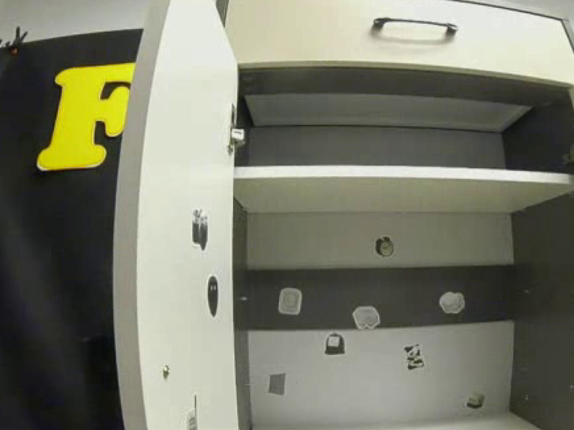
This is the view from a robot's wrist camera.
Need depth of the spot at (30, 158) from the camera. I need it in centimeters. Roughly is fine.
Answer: 79
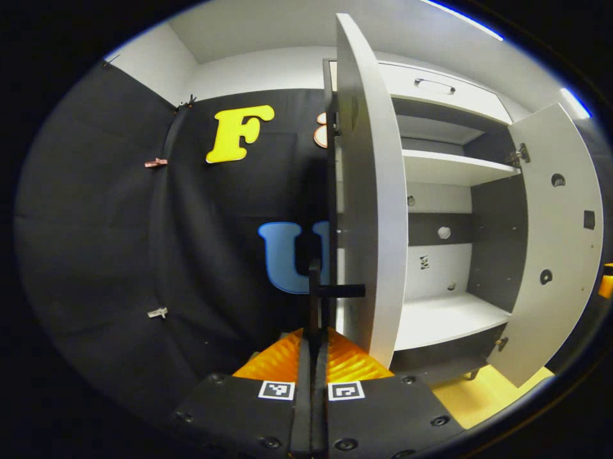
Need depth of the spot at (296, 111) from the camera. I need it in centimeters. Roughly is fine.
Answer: 58
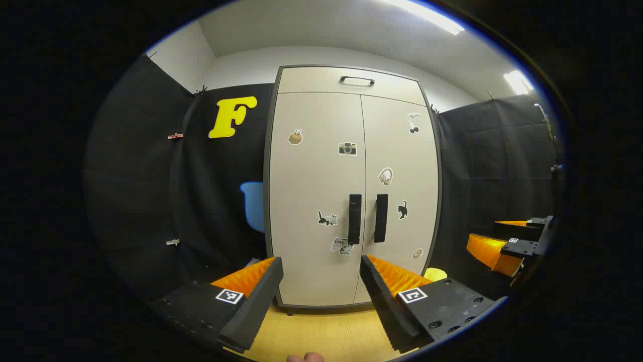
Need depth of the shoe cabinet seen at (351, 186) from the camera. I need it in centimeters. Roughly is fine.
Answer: 42
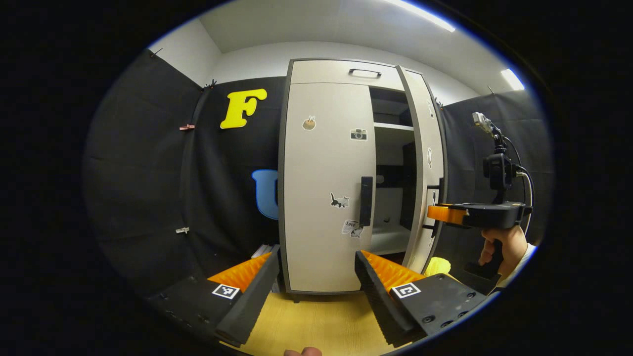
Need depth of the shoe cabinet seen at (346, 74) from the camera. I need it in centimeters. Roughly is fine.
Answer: 42
